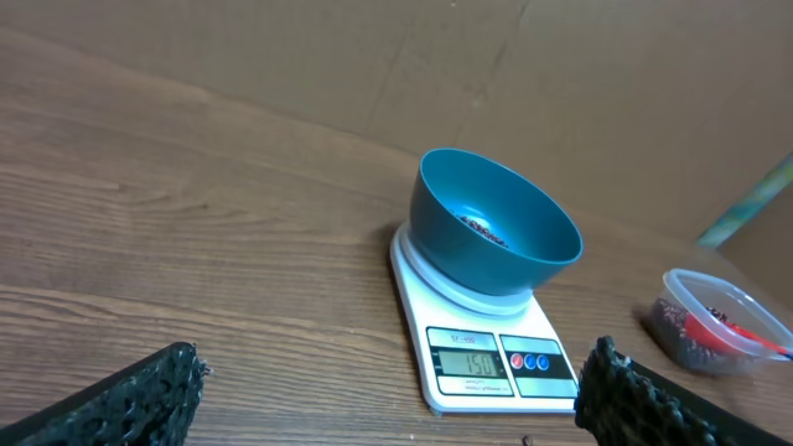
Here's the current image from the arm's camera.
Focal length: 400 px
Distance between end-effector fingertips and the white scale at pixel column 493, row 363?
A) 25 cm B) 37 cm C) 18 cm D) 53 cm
A)
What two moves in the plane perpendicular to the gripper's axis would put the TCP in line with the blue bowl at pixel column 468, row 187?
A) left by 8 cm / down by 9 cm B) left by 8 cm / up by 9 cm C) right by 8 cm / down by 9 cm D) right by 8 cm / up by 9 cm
C)
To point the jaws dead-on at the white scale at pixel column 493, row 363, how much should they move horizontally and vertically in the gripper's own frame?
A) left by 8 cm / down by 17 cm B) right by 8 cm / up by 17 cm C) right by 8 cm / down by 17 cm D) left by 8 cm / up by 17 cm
C)
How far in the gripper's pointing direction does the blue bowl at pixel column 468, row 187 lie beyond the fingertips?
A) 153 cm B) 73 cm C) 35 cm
C)
